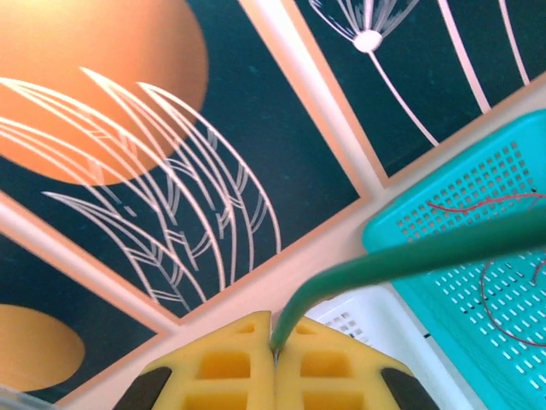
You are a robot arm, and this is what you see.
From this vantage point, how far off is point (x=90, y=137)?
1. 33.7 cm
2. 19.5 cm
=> 1.
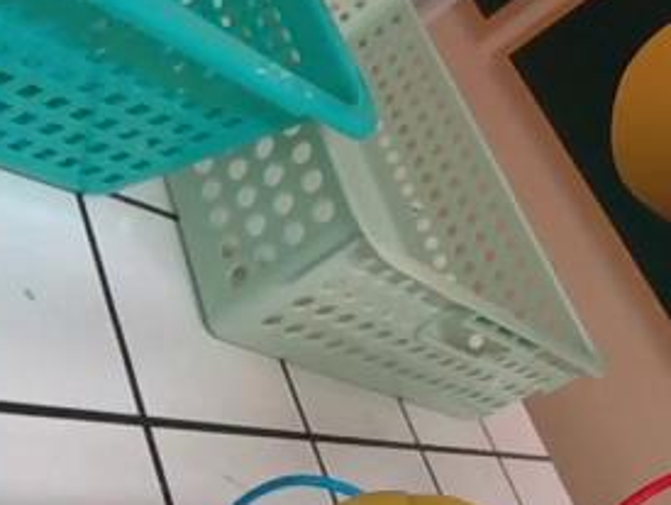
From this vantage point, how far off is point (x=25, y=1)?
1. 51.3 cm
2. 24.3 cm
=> 2.
